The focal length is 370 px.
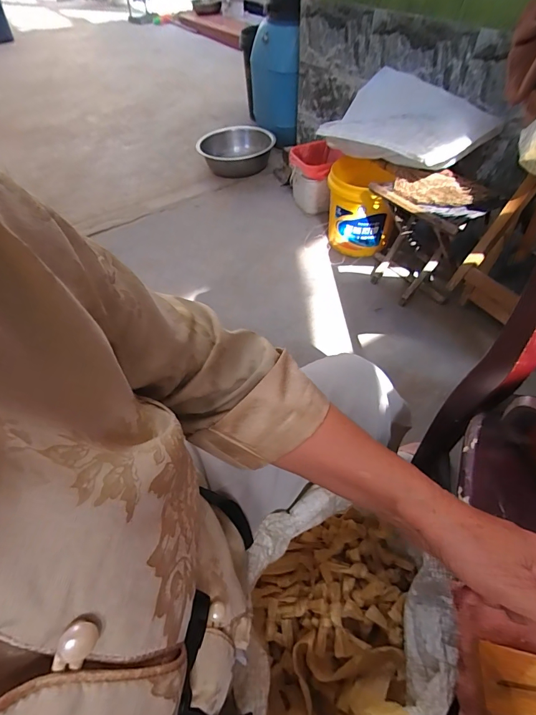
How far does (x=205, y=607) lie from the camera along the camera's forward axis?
237 mm

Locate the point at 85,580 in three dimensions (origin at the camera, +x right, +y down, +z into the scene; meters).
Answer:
(-0.061, 0.075, 0.125)

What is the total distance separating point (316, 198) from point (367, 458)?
4.718 feet

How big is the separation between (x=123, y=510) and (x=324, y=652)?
47.9 centimetres

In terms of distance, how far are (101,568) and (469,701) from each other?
13.30 inches

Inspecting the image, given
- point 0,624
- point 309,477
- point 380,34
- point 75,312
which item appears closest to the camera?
point 0,624

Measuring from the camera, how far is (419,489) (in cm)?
27.6

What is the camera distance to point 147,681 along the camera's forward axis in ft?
0.439

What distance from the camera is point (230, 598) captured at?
0.879 feet

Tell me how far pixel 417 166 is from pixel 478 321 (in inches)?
19.57

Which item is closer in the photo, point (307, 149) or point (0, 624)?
point (0, 624)

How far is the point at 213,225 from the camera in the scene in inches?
61.66

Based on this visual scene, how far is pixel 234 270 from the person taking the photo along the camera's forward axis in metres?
1.392

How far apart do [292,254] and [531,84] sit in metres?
0.791

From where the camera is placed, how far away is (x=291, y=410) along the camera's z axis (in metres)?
0.295

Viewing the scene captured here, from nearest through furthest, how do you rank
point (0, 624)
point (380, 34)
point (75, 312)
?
1. point (0, 624)
2. point (75, 312)
3. point (380, 34)

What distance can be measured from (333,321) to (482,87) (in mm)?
796

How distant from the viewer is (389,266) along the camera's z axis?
1.303 meters

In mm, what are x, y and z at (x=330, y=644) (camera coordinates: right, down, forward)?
(81, 372, 483)

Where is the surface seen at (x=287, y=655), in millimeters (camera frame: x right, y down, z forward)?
(26, 402, 502)

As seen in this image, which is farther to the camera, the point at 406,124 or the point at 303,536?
the point at 406,124

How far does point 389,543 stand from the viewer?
55.9 cm
